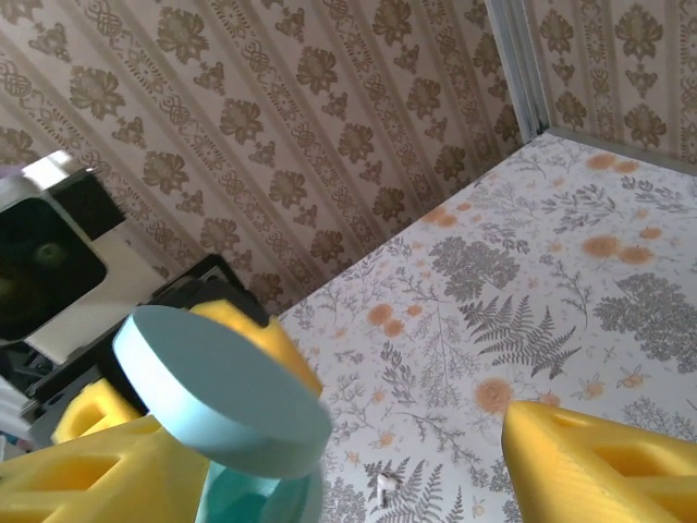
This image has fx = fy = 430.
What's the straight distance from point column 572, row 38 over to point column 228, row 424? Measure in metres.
0.766
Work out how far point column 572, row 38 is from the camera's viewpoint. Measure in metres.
0.641
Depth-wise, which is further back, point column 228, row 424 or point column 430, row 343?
point column 430, row 343
